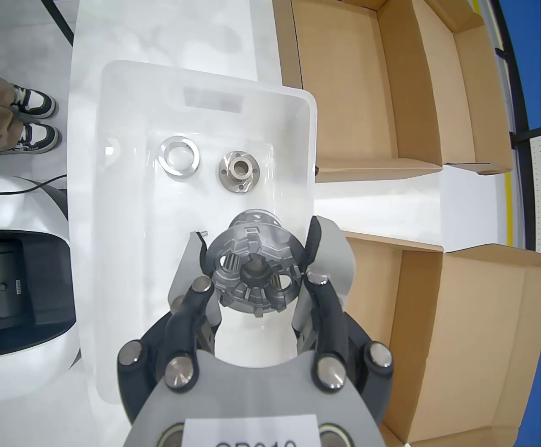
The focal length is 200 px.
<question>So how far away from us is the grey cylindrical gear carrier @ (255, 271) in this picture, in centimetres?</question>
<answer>around 11.6 centimetres</answer>
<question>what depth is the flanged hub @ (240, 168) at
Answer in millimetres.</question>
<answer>around 282 millimetres</answer>
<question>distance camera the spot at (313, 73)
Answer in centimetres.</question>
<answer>around 31.6 centimetres</answer>
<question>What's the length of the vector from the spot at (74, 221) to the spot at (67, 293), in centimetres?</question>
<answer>around 43.9 centimetres</answer>
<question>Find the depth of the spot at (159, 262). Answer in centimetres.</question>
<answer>around 26.0 centimetres</answer>
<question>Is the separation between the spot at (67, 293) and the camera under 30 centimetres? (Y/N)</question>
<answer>N</answer>
